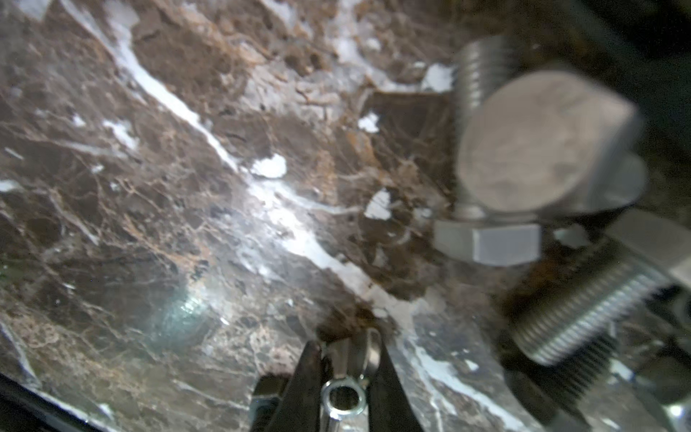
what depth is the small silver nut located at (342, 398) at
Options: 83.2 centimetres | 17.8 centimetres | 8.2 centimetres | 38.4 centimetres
8.2 centimetres
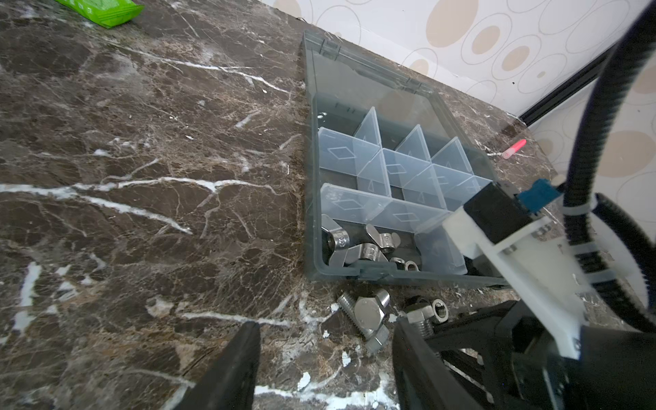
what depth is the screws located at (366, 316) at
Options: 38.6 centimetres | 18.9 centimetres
18.9 centimetres
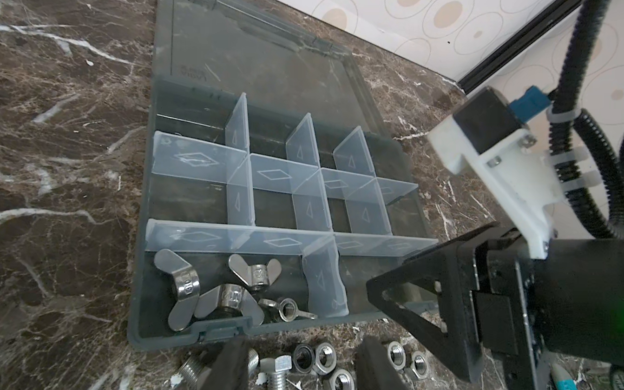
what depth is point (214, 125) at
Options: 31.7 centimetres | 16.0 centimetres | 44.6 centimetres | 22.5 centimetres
31.7 centimetres
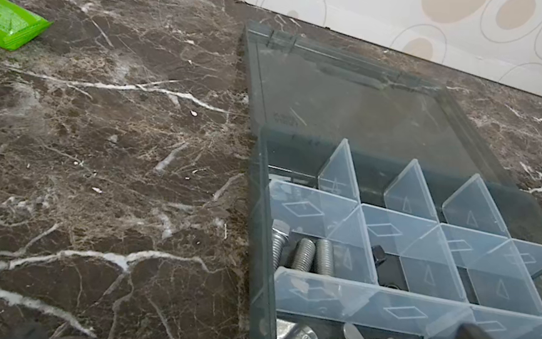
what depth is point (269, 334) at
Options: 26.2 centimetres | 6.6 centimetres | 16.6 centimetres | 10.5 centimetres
26.2 centimetres
